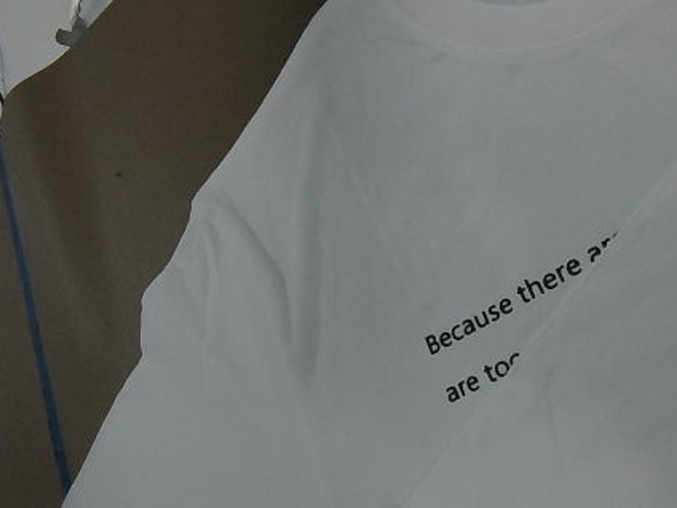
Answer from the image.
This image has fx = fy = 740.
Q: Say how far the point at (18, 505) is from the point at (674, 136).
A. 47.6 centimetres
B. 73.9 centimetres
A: A
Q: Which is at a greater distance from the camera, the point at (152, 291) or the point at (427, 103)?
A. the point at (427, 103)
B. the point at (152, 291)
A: B
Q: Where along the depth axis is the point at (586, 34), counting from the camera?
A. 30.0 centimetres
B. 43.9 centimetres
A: A
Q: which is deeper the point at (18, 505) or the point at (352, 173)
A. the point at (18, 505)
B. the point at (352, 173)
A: A
